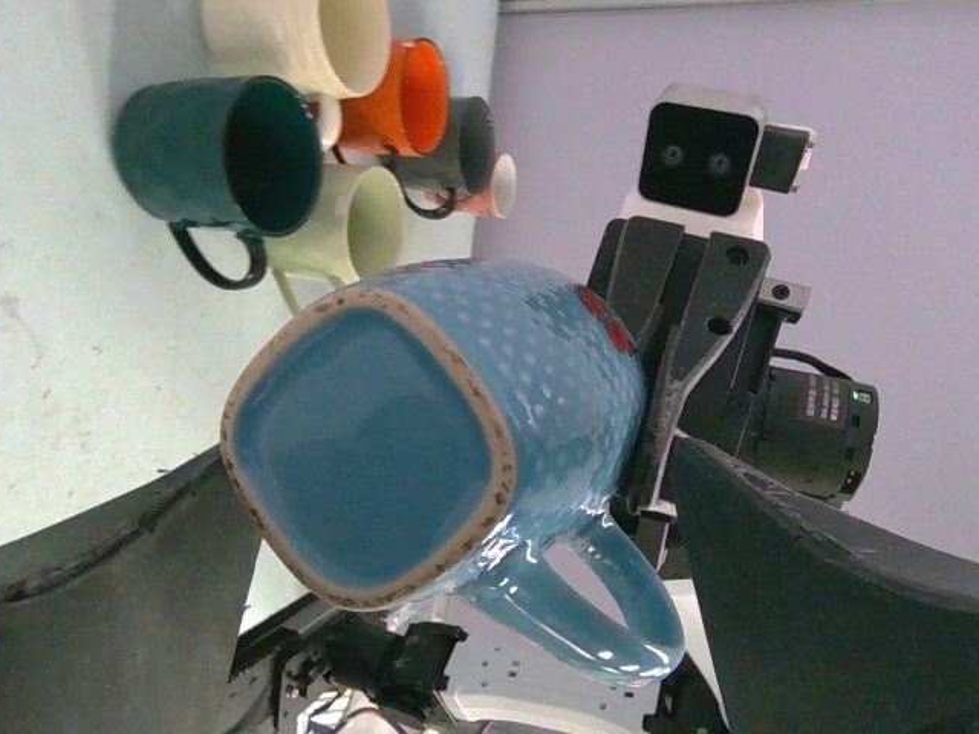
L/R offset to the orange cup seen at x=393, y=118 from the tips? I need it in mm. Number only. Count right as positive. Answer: -67
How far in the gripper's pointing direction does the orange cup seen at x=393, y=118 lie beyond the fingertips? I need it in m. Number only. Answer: 0.382
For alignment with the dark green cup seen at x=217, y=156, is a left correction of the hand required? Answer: yes
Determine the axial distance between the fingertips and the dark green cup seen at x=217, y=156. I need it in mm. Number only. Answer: 216
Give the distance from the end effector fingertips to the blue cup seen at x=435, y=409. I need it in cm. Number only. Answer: 4.6
